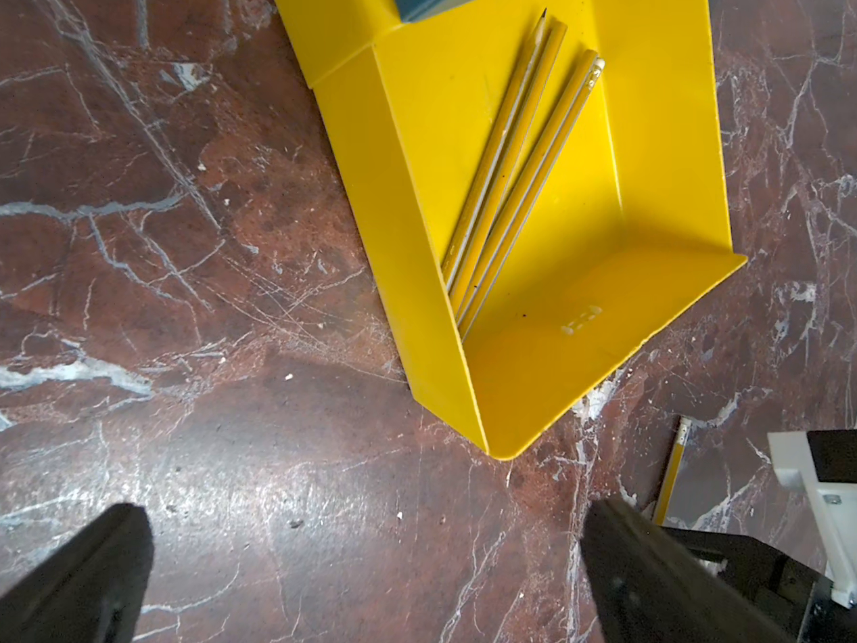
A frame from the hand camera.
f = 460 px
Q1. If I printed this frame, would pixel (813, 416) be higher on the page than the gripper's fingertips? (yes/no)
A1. Yes

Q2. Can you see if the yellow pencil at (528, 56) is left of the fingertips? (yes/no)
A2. No

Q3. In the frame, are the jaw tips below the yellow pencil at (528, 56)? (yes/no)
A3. Yes

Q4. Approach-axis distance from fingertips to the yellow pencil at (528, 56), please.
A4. 0.20 m

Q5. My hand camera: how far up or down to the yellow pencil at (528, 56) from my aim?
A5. Up: 0.07 m

